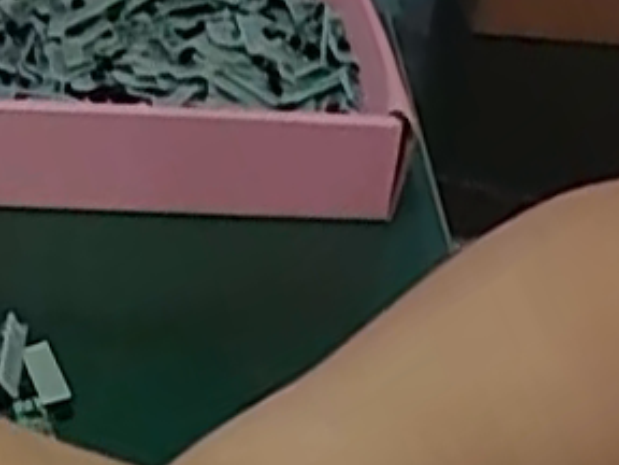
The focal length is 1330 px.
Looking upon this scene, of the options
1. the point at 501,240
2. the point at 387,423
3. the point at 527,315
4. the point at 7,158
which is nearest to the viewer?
the point at 387,423

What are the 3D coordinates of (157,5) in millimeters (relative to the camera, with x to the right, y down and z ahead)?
(-69, -103, 606)

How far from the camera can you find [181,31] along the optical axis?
1.894ft

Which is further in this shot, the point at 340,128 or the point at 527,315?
the point at 340,128

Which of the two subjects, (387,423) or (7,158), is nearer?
(387,423)

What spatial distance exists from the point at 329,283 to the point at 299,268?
12 mm

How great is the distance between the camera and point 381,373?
0.901 ft

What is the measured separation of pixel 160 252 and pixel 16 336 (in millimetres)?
91

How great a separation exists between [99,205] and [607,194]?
185mm

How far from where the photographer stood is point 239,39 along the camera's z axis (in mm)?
557

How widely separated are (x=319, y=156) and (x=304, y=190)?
1.7cm

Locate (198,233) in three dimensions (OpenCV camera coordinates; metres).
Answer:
(-0.039, 0.000, 0.471)

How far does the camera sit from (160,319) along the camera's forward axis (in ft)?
1.460

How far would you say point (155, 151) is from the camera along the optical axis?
0.460 m

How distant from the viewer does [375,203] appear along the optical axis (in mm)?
484

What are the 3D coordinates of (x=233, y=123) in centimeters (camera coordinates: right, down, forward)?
(-2.6, -3.7, 46.1)

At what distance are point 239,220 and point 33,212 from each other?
0.073m

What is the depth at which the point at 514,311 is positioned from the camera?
0.312 m

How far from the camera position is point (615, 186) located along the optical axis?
36.4 cm

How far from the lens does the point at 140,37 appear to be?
0.578m

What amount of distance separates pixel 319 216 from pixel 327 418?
0.237 meters

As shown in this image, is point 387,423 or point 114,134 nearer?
point 387,423

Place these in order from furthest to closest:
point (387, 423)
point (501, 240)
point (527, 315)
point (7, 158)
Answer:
point (7, 158) → point (501, 240) → point (527, 315) → point (387, 423)
